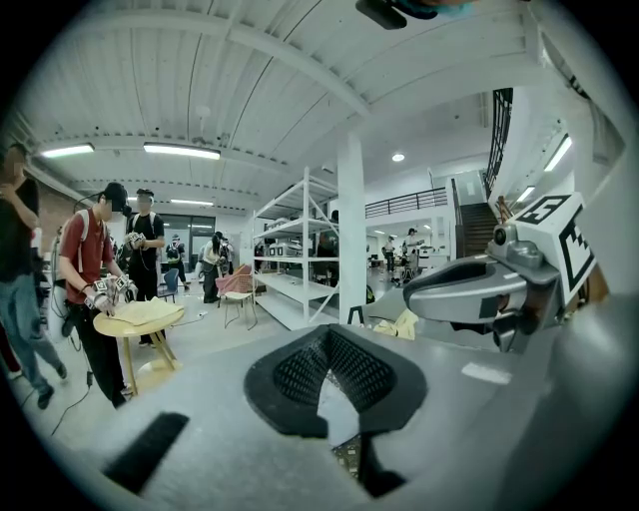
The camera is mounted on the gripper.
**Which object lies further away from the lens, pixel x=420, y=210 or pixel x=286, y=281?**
pixel x=420, y=210

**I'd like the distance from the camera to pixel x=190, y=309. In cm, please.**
about 214 centimeters

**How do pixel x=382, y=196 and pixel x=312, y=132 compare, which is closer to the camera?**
pixel x=312, y=132

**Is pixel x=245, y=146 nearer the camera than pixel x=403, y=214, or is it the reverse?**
pixel x=245, y=146

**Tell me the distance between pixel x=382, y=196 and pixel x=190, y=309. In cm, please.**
about 775 centimeters

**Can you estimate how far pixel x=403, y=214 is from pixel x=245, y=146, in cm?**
about 610 centimeters

